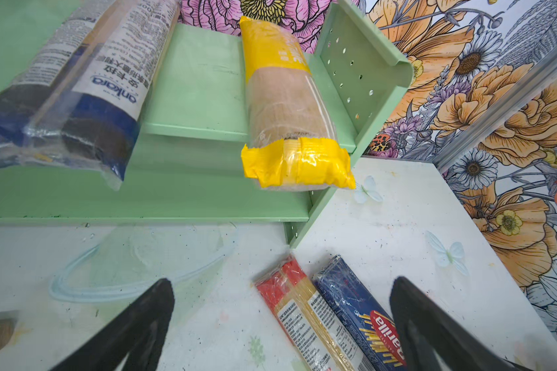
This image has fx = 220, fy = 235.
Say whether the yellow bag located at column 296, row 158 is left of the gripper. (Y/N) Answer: N
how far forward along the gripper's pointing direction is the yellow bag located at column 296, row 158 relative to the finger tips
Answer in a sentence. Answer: It's 7.8 cm.
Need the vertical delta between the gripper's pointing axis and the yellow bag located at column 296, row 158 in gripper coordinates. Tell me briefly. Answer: Looks like 2.2 cm up.
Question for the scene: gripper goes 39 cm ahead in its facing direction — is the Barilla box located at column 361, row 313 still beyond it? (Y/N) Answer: N
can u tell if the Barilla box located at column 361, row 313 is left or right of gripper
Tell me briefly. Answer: Right, judging by the image.
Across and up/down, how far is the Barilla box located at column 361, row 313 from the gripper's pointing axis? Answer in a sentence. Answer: It's 13.0 cm right and 28.0 cm down.
